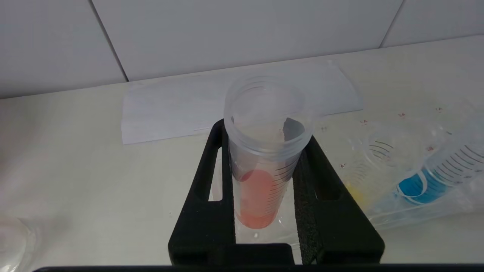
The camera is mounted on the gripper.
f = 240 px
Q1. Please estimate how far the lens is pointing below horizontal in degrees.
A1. 54

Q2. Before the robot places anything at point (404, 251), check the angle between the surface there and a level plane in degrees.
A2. 0

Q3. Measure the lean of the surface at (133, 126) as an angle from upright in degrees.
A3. 82

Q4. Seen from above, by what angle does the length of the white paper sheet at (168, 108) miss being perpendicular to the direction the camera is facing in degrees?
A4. 11

